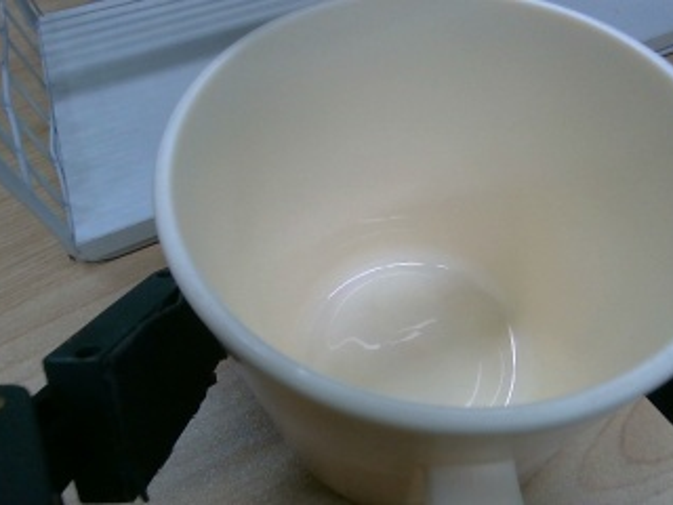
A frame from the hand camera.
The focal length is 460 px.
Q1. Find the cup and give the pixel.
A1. x=453, y=230

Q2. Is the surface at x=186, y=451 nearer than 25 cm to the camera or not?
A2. yep

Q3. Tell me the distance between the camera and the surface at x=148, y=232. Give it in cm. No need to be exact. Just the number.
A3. 16

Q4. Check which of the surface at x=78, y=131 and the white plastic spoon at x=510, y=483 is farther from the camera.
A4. no white plastic spoon in this image

